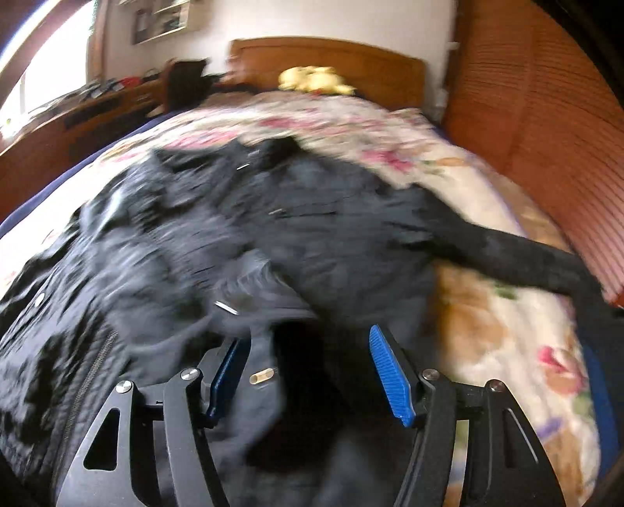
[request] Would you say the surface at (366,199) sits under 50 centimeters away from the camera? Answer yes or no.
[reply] yes
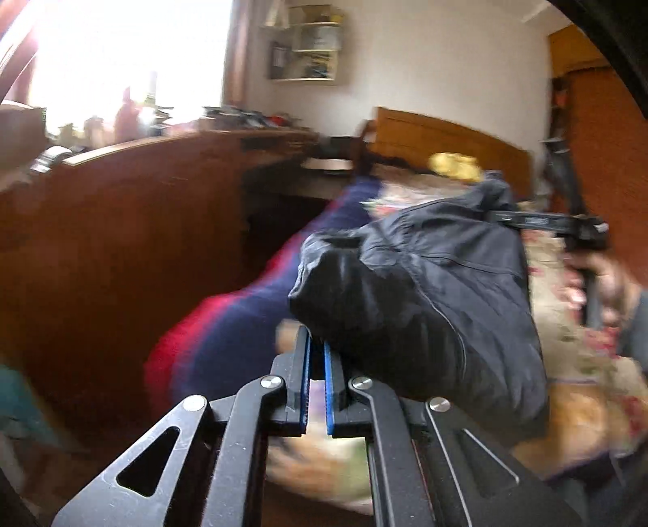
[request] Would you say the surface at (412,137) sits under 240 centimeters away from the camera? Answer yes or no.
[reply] yes
